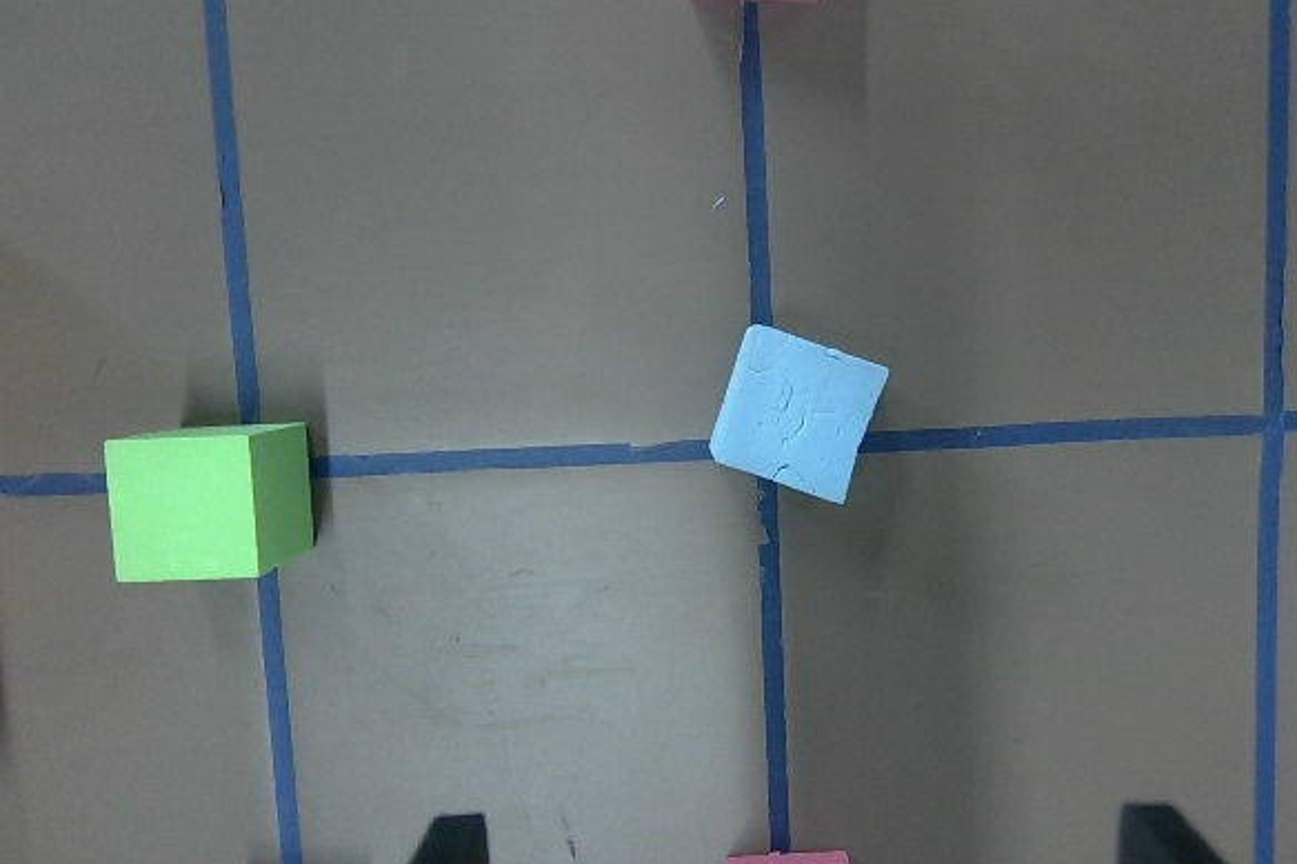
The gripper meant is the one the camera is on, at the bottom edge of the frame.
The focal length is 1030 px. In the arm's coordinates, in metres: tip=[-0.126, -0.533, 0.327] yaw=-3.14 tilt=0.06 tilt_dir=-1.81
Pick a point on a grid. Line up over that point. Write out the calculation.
Grid: pixel (1280, 423)
Spot straight below the gripper: (739, 541)
Offset right in the picture ≈ 0.256 m
Offset up in the picture ≈ 0.052 m
Picture right, in the arm's axes = (cos(yaw), sin(yaw)) = (cos(-3.14), sin(-3.14)) = (-1.000, -0.002)
Picture up, in the arm's axes = (-sin(yaw), cos(yaw)) = (0.002, -1.000)
Move = offset right · picture right + offset up · picture up = 0.256 · (-1.000, -0.002) + 0.052 · (0.002, -1.000) = (-0.256, -0.053) m
Goal = tip + move = (-0.126, -0.533) + (-0.256, -0.053) = (-0.382, -0.586) m
Length of the move = √((-0.256)² + (-0.053)²) = 0.261 m
Lined up already (within 0.02 m)? 0.261 ≥ 0.02, so no
